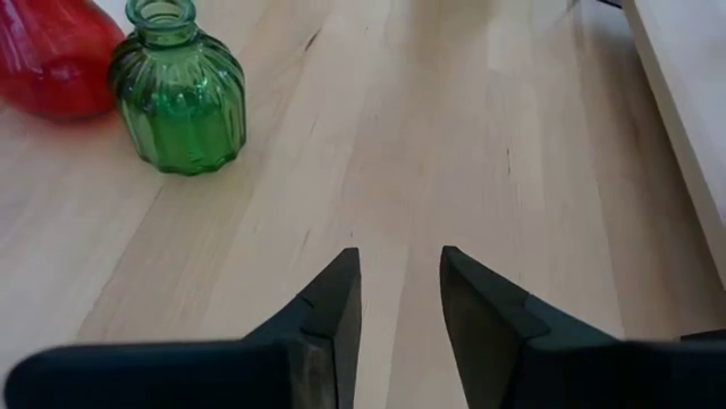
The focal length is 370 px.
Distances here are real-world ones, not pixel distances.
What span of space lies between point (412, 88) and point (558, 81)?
148 millimetres

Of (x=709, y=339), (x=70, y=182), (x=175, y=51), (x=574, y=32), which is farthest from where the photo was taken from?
(x=574, y=32)

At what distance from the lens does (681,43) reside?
12.95 inches

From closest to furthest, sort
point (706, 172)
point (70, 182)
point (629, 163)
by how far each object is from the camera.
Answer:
point (70, 182) → point (706, 172) → point (629, 163)

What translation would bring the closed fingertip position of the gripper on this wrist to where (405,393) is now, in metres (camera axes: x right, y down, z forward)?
(0.010, 0.071, 0.068)

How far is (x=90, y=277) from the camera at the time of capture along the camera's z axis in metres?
0.170

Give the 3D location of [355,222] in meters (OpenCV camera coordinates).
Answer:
(-0.004, 0.009, 0.216)

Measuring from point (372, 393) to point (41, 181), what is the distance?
196 millimetres

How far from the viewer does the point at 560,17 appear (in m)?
0.387

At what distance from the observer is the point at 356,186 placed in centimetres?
22.8

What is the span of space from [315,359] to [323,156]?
7.68 inches

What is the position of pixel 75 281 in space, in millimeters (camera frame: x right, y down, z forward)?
(-132, 34, 168)

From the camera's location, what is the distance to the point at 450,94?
289 millimetres

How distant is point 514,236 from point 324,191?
12.3 cm

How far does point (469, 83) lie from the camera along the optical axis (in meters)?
0.300

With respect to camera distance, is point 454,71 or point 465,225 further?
point 454,71

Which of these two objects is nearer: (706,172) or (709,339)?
(709,339)

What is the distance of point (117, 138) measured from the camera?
8.15 inches

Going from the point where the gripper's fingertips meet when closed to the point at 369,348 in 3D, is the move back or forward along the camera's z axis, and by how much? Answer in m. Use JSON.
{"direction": "forward", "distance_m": 0.074}

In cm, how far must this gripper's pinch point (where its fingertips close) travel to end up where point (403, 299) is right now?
9.6

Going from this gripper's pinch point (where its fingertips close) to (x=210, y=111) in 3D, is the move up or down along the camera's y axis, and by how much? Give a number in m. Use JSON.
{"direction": "up", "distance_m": 0.065}

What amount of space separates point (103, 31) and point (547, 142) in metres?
0.299

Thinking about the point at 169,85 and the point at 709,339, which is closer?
the point at 169,85

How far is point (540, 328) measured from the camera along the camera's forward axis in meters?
0.062

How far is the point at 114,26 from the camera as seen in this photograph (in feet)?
0.667

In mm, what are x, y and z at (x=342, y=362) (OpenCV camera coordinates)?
(-4, 28, 66)

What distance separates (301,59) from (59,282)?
0.650ft
